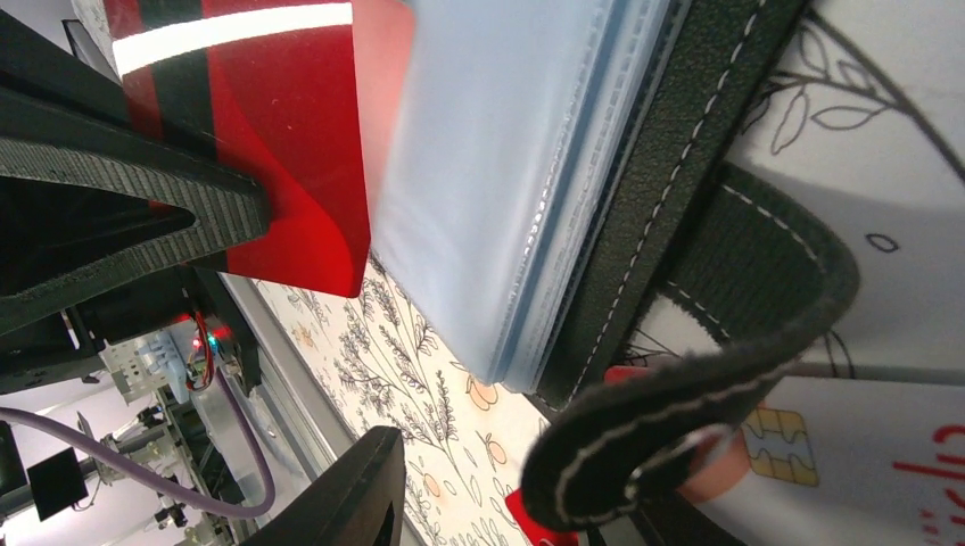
**Question:** tool tip to the red VIP card @ <236, 67>, distance please
I need it in cm. Number only.
**Answer:** 9.2

